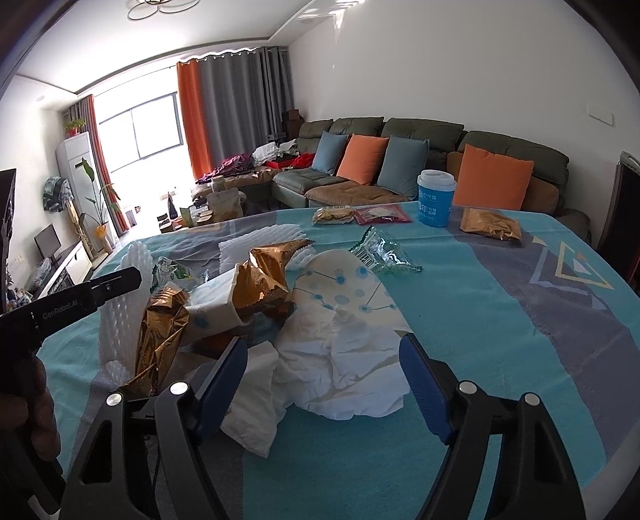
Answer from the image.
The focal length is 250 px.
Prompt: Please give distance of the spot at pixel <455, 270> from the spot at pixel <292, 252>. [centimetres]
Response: 18

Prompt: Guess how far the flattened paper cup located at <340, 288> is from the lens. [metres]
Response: 0.18

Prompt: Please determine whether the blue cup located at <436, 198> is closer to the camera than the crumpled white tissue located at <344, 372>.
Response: No

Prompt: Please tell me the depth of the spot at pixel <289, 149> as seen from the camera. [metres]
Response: 2.75

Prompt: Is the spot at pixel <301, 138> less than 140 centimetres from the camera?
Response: No

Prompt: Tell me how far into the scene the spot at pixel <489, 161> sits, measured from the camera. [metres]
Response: 0.91

